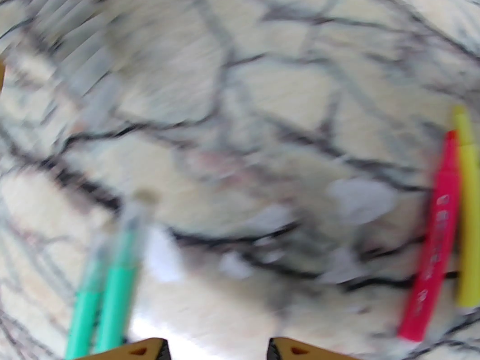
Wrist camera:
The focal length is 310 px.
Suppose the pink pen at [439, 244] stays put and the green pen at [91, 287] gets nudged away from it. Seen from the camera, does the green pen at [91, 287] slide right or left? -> left
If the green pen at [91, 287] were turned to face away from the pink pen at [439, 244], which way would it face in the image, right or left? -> left
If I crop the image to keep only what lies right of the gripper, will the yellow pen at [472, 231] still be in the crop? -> yes
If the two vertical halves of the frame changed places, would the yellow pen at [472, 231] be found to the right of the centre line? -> no
